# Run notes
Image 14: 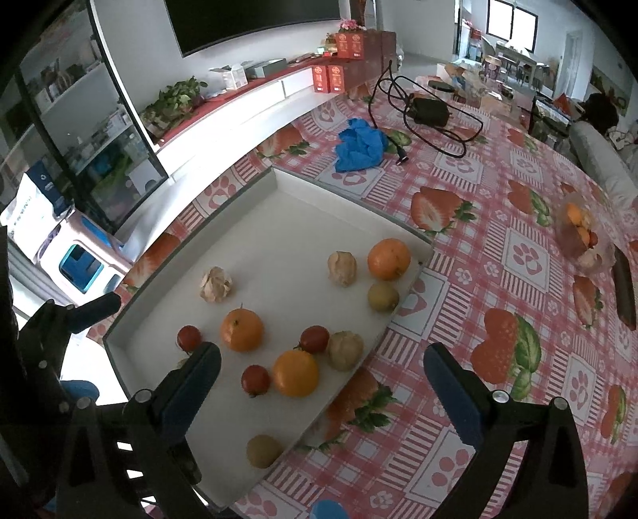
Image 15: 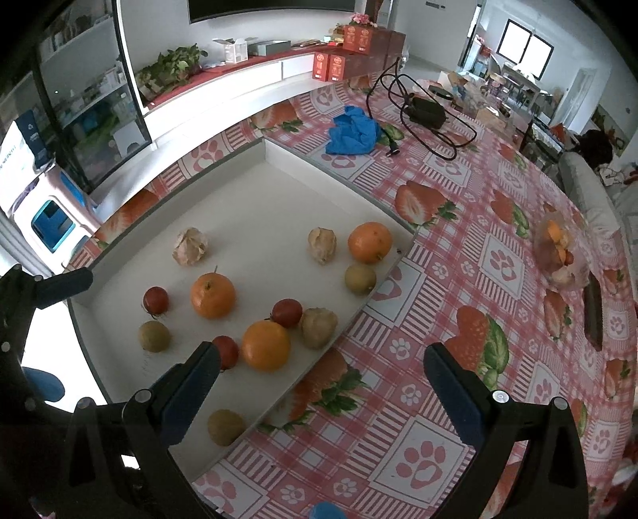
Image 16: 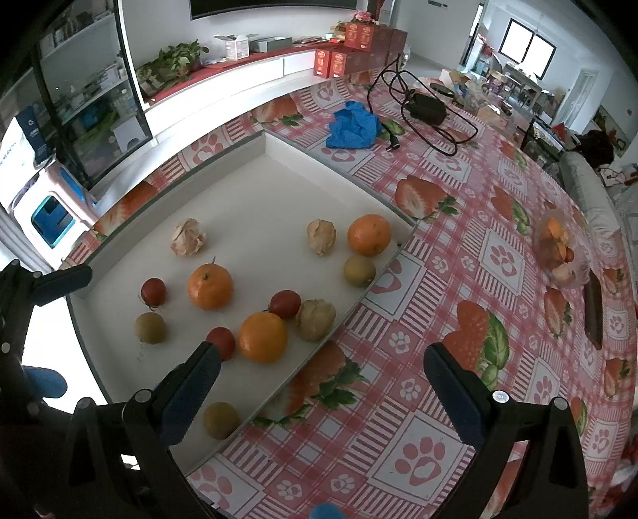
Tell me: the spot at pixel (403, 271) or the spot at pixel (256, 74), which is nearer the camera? The spot at pixel (403, 271).
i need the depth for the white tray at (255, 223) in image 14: 274 mm.
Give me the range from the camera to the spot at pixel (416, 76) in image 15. 2215 mm.
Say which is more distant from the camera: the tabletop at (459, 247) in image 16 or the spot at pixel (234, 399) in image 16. The tabletop at (459, 247) in image 16.
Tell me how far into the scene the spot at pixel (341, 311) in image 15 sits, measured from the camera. 201 mm.
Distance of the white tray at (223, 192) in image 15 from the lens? 252 mm.
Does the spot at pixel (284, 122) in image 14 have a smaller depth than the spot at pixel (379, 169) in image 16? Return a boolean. False
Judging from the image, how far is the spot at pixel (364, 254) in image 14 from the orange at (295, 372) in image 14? 131 mm.
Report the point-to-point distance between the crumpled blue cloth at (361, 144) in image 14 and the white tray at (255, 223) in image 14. 195 mm.
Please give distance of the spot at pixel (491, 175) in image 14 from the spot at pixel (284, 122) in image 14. 1569 mm.
